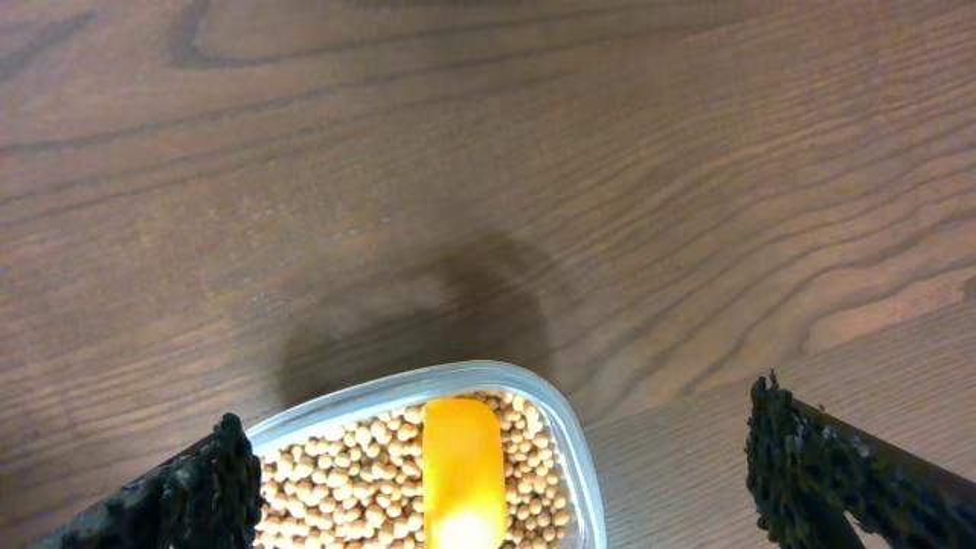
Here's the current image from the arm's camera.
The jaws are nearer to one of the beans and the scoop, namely the scoop.
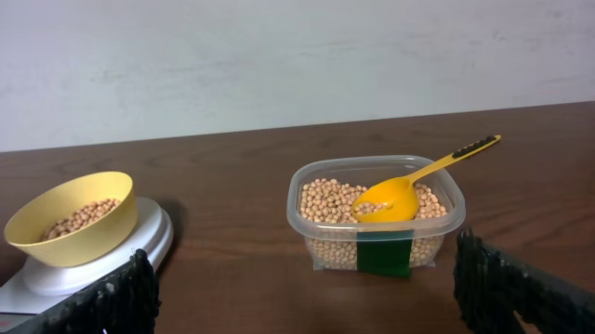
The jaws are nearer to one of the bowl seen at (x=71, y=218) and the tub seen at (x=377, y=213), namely the tub.
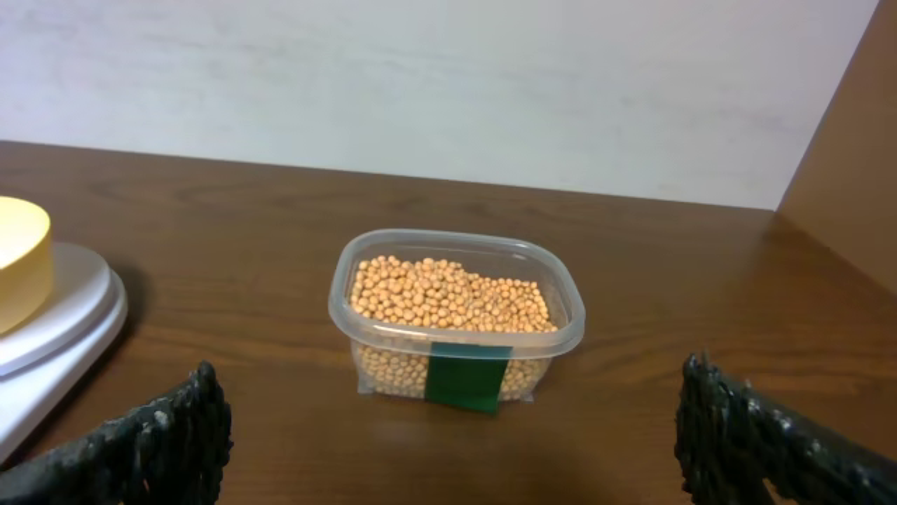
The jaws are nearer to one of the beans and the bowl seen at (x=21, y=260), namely the beans.
